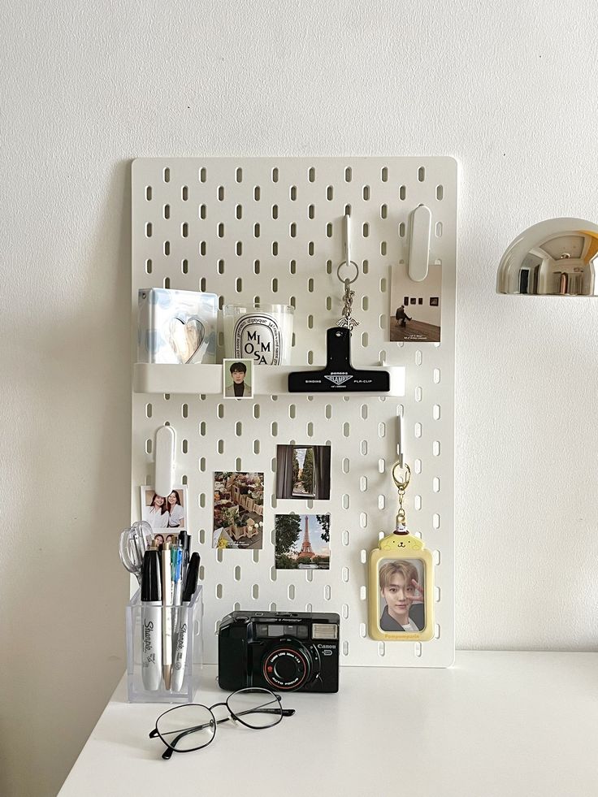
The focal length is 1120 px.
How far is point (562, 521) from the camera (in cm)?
126.2
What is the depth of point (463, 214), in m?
1.24
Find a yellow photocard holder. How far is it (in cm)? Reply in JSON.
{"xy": [400, 582], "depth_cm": 122.5}
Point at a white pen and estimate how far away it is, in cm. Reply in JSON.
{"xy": [166, 616], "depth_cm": 112.4}
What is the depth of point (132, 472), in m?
1.24
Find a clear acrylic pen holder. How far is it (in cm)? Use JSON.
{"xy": [190, 657], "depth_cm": 112.4}
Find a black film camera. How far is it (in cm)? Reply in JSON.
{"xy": [279, 651], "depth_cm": 114.0}
